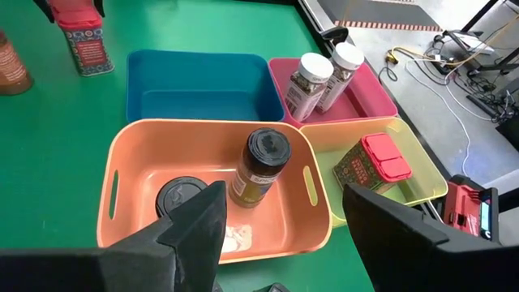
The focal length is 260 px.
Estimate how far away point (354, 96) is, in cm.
47.7
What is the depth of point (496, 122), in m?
2.317
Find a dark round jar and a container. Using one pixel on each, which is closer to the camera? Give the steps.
Dark round jar: at (268, 151), depth ≈ 25.0 cm
Container: at (186, 85), depth ≈ 39.9 cm
Depths: 25.0 < 39.9
Closer: dark round jar
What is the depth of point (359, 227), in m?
0.091
